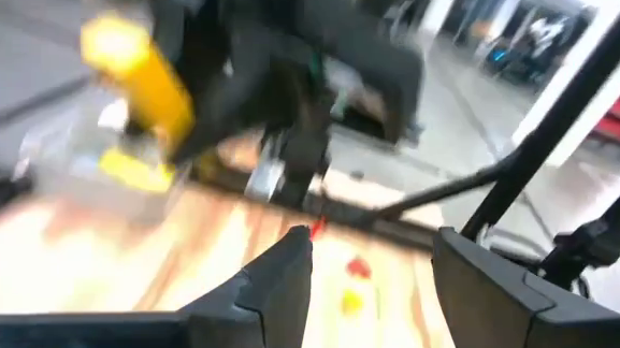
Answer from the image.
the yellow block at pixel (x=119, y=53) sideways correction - 9.8cm to the left
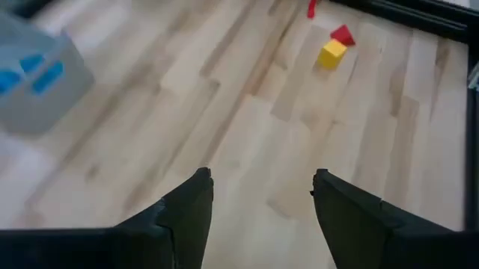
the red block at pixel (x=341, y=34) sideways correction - 16.3cm to the right
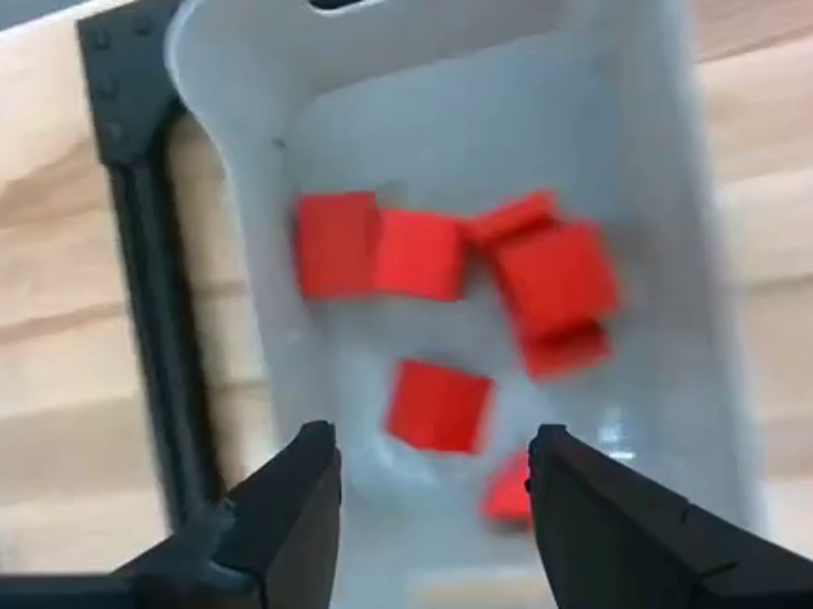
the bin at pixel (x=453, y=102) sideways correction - 1.8cm to the right
